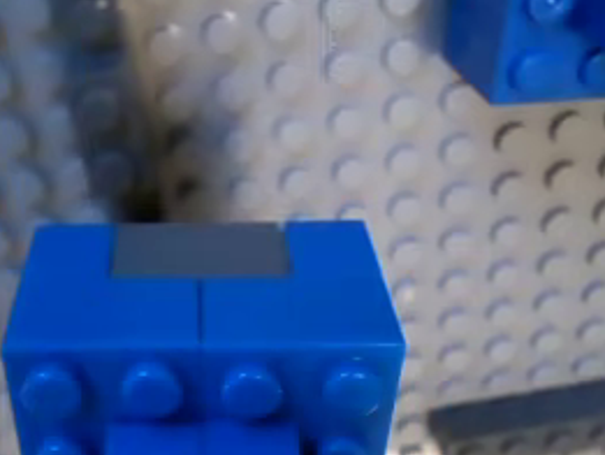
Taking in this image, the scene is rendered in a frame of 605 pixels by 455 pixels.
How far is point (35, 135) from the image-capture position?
109 millimetres

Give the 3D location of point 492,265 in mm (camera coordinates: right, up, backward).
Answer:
(29, -6, -132)

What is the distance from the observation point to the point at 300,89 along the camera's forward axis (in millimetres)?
112

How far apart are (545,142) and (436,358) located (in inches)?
1.51

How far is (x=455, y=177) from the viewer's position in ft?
0.41

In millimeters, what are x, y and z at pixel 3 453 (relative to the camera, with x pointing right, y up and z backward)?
(-52, -39, -134)

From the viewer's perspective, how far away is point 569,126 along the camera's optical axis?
0.12 m

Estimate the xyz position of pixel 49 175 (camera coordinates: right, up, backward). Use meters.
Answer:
(-0.035, 0.007, -0.111)

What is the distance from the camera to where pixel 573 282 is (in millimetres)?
137

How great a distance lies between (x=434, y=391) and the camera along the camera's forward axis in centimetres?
14.3

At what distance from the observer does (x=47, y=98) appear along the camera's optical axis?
0.11 metres

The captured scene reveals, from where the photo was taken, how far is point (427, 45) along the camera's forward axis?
113 mm

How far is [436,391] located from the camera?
143 mm
